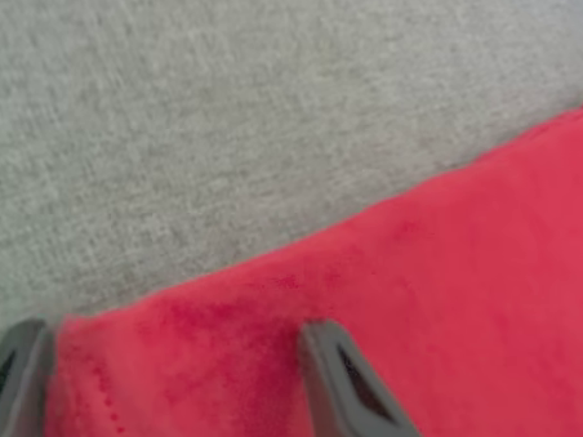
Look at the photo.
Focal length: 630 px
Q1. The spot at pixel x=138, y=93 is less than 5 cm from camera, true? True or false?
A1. False.

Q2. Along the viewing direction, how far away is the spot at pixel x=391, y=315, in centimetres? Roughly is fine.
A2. 12 cm.

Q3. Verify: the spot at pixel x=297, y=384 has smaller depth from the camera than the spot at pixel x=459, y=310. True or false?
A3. True.

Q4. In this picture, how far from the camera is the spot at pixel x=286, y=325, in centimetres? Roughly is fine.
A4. 11 cm.

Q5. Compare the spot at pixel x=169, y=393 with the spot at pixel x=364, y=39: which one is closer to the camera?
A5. The spot at pixel x=169, y=393.

